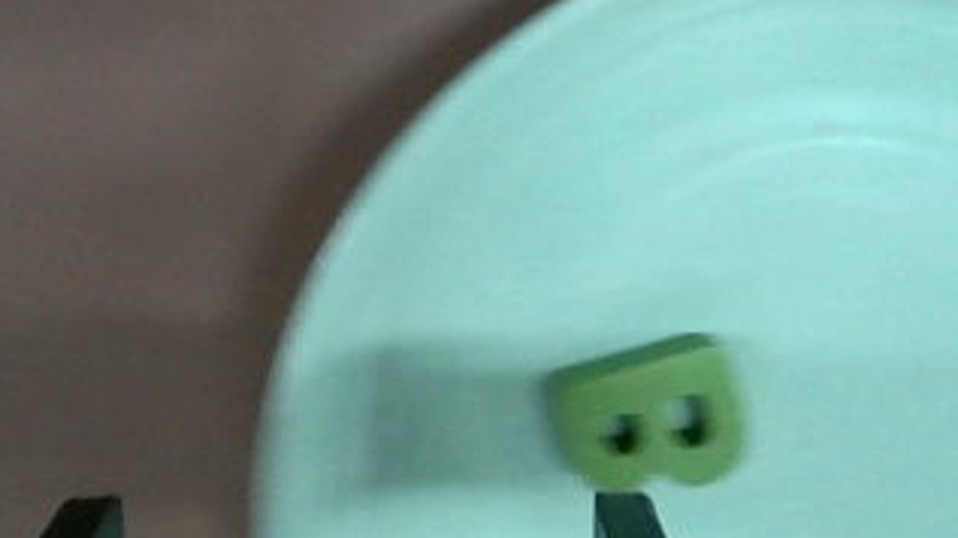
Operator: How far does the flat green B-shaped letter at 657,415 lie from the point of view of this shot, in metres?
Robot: 0.200 metres
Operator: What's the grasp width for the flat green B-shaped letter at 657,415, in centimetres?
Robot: 3.2 centimetres
